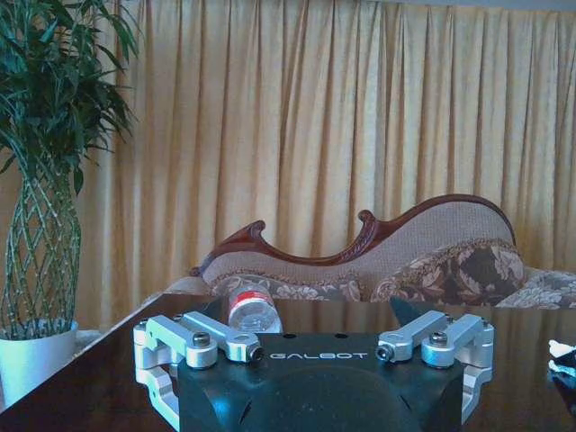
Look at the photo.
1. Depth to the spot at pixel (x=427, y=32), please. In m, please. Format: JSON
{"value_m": 2.36}
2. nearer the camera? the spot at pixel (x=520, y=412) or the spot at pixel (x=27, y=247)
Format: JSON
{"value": "spot at pixel (x=520, y=412)"}
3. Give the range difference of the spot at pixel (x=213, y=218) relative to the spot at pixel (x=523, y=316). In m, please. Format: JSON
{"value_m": 1.72}
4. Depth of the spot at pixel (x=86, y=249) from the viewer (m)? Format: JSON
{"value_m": 2.33}
